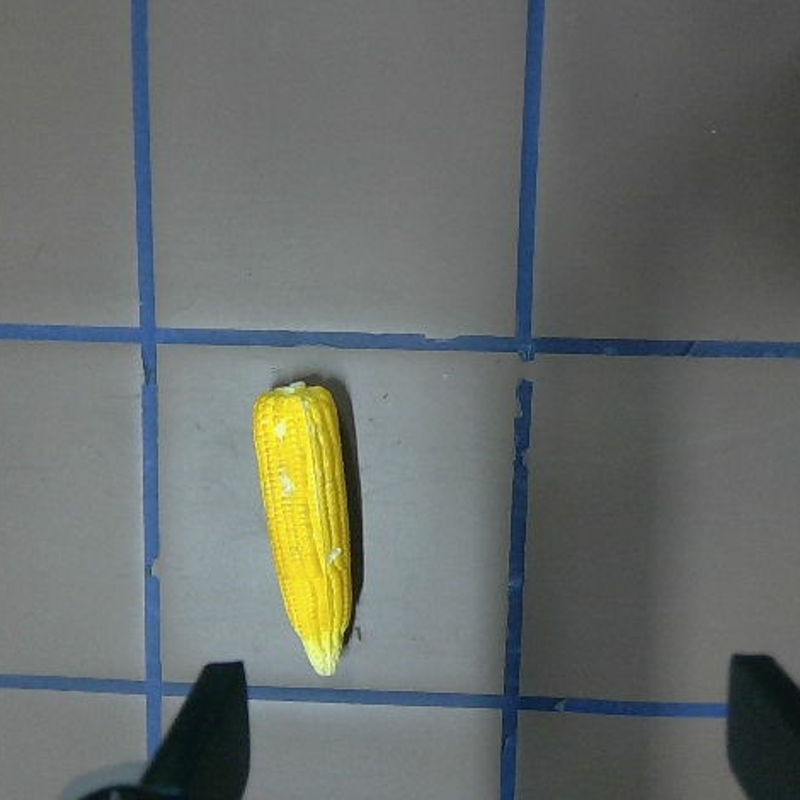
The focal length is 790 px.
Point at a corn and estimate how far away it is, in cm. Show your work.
Location: (307, 521)
Opposite edges: (290, 384), (329, 674)
Span in pixels = √((329 - 290)² + (674 - 384)²) = 293 px
Actual span ≈ 17.9 cm
Depth = focal length · actual span / span in pixels = 790 · 17.9 / 293 = 48.3 cm
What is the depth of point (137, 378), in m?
0.488
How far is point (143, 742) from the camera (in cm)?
51.7
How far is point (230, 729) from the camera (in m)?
0.133
